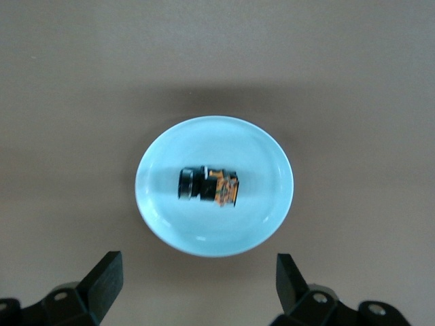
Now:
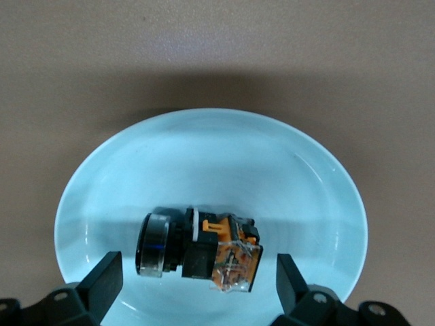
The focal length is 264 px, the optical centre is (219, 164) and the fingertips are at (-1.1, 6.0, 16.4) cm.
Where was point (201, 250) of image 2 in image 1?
[209, 183]
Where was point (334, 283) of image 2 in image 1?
[281, 205]
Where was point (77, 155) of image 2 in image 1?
[144, 142]
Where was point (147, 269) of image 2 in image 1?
[184, 195]
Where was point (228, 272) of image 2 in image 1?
[223, 195]
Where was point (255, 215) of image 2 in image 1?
[236, 169]
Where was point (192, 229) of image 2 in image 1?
[204, 174]
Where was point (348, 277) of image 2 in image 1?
[286, 200]
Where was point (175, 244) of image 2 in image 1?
[196, 182]
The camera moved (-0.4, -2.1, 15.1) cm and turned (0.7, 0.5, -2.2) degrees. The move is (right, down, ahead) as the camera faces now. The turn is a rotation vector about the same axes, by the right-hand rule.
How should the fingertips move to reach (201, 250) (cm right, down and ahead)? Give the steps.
Same point in image 1: (209, 183)
Lens distortion: small
With the camera's turn undone = (209, 183) rotated by (-0.7, -0.5, 2.2) degrees = (206, 186)
Disparity in y = 186 - 250 = -64 px
Pixels from centre = 186 - 164 = 22 px
Depth = (focal length · move down - pixels from centre · move ahead) / disparity = (264 · (-2.1) - 22 · 15.1) / (-64) = (-554.4 - 332.2) / (-64) = -886.6 / (-64) = 13.9 cm
Right of the camera = (x - centre x) · depth / focal length = (201 - 219) · 13.9 / 264 = -0.9 cm
Down from the camera = (y - centre y) · depth / focal length = (250 - 164) · 13.9 / 264 = 4.5 cm
From the fingertips = (right, down, depth) - fingertips = (-0.9, 4.5, 13.9) - (-1.1, 6.0, 16.4) = (0.2, -1.5, -2.5) cm
Between the fingers? maybe
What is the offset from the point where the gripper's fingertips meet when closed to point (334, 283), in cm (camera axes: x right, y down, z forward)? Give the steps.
Same point in image 1: (281, 205)
Lens distortion: small
With the camera's turn undone = (281, 205) rotated by (-0.7, -0.5, 2.2) degrees = (277, 211)
Disparity in y = 211 - 283 = -72 px
Pixels from centre = 211 - 164 = 47 px
Depth = (focal length · move down - pixels from centre · move ahead) / disparity = (264 · (-2.1) - 47 · 15.1) / (-72) = (-554.4 - 709.7) / (-72) = -1264.1 / (-72) = 17.6 cm
Right of the camera ≈ 7.8 cm
Down from the camera ≈ 8.0 cm
From the fingertips = (right, down, depth) - fingertips = (7.8, 8.0, 17.6) - (-1.1, 6.0, 16.4) = (8.9, 2.0, 1.2) cm
Between the fingers? no
